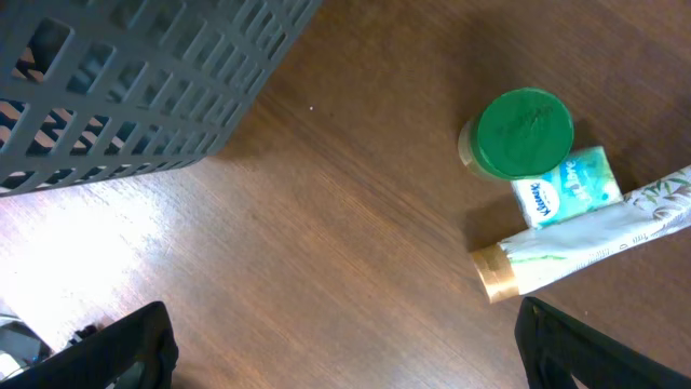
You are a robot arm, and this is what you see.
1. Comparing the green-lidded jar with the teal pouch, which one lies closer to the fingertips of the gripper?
The green-lidded jar.
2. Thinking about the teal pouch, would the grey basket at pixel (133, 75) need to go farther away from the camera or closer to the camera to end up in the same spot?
Farther.
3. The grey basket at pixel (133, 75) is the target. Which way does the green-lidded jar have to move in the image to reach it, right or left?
Left.
